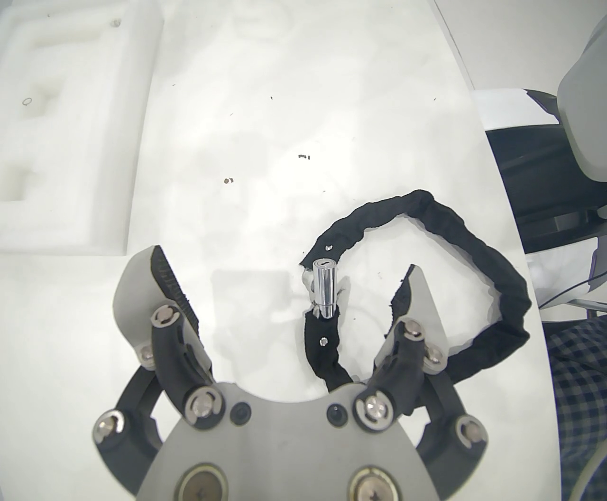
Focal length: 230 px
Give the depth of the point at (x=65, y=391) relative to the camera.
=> 0.196 m
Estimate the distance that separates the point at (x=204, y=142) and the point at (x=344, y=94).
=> 0.162 m
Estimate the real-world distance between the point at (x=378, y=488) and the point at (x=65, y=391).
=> 0.289 m
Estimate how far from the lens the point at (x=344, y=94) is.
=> 0.245 m
